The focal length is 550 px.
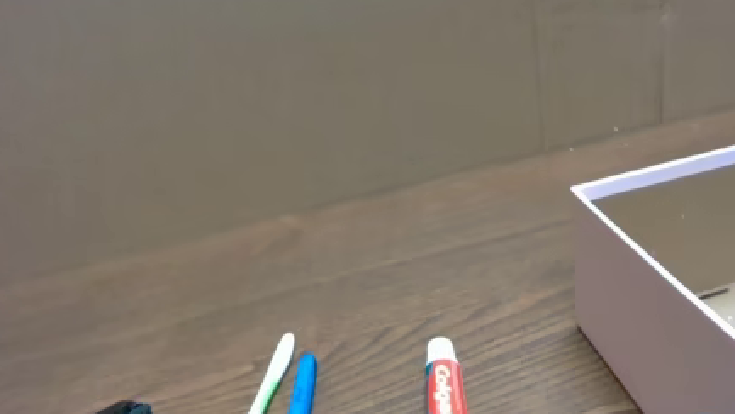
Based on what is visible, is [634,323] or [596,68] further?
[596,68]

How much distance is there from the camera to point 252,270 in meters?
0.533

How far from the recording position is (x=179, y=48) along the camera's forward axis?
0.544 metres

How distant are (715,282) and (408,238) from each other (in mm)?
258

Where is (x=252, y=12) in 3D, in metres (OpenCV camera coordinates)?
(-0.106, -0.180, 0.535)

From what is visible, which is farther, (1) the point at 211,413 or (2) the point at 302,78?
(2) the point at 302,78

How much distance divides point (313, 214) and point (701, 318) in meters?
0.454

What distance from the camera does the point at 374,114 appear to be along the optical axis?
1.923ft

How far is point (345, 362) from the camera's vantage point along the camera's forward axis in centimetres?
37.8

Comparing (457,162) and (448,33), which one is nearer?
(448,33)

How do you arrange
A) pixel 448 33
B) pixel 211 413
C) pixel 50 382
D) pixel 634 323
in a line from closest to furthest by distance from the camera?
pixel 634 323
pixel 211 413
pixel 50 382
pixel 448 33

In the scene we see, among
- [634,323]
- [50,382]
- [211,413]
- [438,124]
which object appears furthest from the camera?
[438,124]

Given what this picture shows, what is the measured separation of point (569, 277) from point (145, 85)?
0.430 m

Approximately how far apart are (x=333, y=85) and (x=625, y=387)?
1.300ft

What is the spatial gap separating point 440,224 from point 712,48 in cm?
37.0

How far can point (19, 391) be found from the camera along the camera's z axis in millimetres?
441

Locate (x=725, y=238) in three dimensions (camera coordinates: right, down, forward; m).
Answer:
(0.231, 0.020, 0.335)

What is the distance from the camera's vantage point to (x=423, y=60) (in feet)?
1.856

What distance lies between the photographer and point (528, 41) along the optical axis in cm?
56.7

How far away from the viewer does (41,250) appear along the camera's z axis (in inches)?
24.39

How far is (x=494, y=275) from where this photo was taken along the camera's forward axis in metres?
0.429

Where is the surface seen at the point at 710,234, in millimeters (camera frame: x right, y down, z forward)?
(219, 17, 333)

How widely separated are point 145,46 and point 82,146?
0.403ft
